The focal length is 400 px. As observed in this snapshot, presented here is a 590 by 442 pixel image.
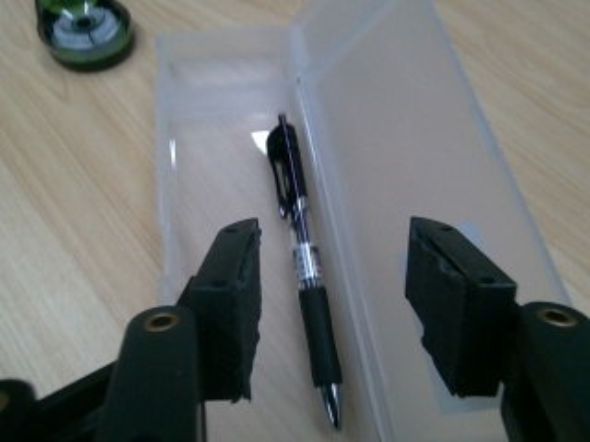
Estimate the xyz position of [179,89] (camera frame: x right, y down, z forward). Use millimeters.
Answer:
(-64, -73, 223)

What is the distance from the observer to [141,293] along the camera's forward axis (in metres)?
0.173

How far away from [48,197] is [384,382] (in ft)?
0.566

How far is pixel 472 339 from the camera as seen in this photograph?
0.233 feet

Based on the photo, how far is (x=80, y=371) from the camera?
6.22 inches

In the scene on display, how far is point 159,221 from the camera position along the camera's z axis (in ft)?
0.616

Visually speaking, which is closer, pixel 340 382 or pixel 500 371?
pixel 500 371

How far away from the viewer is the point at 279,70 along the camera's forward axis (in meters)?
0.234

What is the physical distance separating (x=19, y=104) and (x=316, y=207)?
16.6cm

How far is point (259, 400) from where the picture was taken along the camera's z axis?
15.7 centimetres

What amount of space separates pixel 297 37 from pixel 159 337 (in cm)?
22.4

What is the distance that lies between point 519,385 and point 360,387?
10.3cm

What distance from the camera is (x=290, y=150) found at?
19.6cm

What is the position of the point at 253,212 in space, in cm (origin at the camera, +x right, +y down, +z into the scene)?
(-2.0, -0.4, 19.3)

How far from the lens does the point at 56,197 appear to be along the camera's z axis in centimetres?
19.0

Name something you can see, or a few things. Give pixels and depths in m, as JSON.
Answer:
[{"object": "dispenser", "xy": [85, 24], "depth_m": 0.220}, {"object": "black pen", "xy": [305, 249], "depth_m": 0.174}]

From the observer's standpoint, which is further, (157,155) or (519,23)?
(519,23)

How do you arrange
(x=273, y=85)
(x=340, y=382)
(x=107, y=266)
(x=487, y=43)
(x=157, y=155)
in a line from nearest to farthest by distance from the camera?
(x=340, y=382) → (x=107, y=266) → (x=157, y=155) → (x=273, y=85) → (x=487, y=43)
